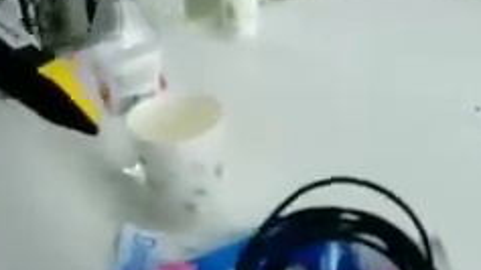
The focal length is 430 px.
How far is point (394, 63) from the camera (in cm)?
55.9
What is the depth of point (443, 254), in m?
0.245
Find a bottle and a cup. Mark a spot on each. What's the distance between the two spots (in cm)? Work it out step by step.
Bottle: pixel (122, 47), depth: about 31.0 cm
Cup: pixel (177, 130), depth: about 28.3 cm
Offset in the image plane: about 7.7 cm
Depth offset = 31.0 - 28.3 = 2.7 cm
Distance = sqrt(offset in the image plane^2 + depth offset^2) = sqrt(7.7^2 + 2.7^2) = 8.2 cm
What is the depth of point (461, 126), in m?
0.412
